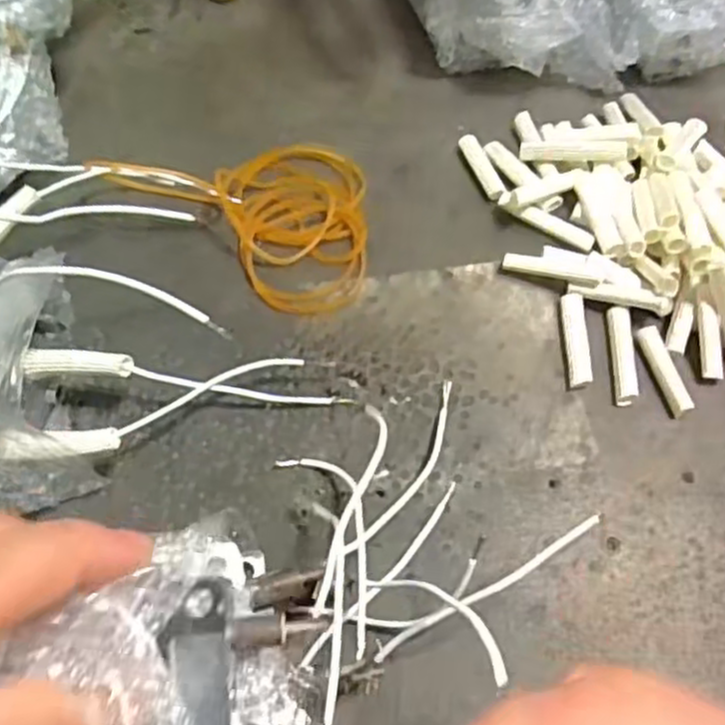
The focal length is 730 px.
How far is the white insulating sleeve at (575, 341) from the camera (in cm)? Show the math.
Opposite edges: (570, 292), (581, 387)
True size ≈ 3.6 cm
Size in pixels = √((581 - 570)² + (387 - 292)²) = 96 px
Depth = focal length · true size / size in pixels = 730 · 3.6 / 96 = 27.4 cm
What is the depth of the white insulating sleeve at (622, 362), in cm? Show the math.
Opposite edges: (617, 306), (627, 405)
True size ≈ 3.8 cm
Size in pixels = √((627 - 617)² + (405 - 306)²) = 100 px
Depth = focal length · true size / size in pixels = 730 · 3.8 / 100 = 27.7 cm
